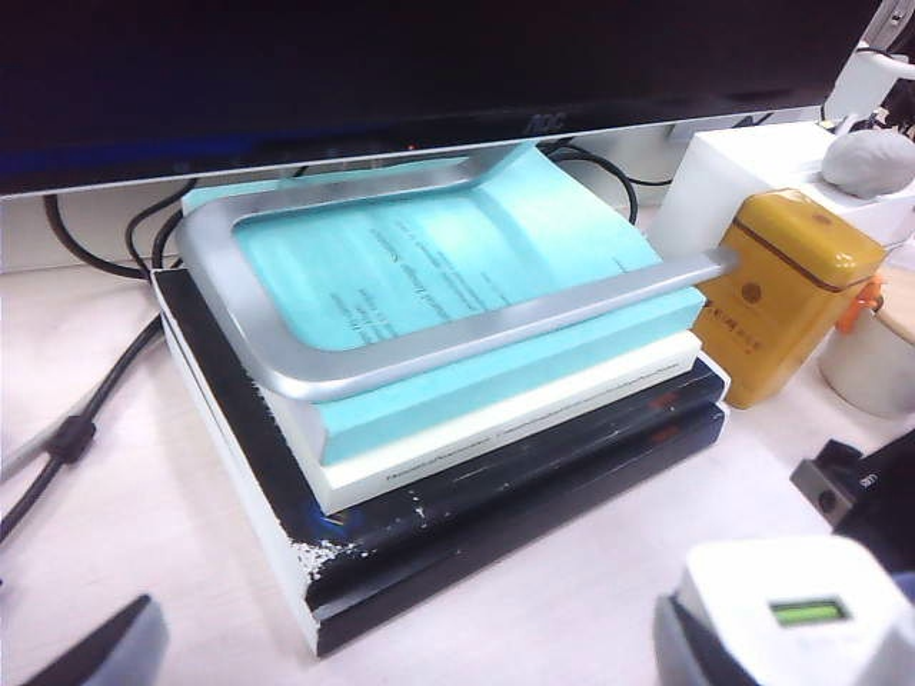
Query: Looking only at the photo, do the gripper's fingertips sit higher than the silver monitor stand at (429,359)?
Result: no
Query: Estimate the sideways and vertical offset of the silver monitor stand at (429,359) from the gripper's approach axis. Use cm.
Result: 1.1 left, 6.9 down
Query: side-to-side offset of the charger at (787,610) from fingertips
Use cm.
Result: 5.8 right
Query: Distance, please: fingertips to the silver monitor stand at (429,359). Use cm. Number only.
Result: 20.1
